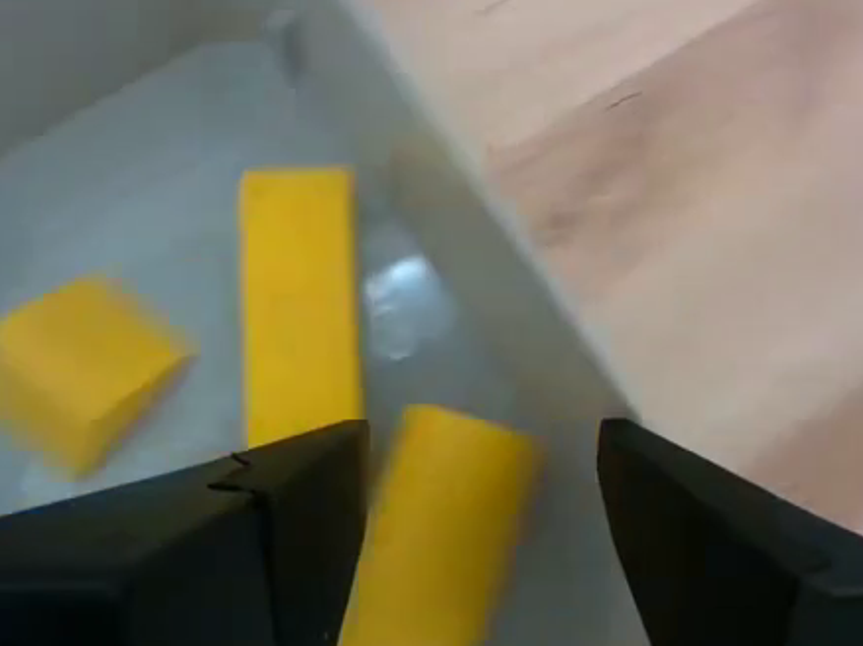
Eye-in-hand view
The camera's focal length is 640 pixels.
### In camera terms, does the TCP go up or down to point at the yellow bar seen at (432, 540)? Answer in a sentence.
Move down in the image.

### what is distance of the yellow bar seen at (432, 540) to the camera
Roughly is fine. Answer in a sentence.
I'd estimate 12cm.

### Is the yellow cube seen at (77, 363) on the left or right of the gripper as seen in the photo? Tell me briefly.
Left.

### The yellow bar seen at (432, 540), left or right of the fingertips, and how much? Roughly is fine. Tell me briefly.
About 1cm left, I think.

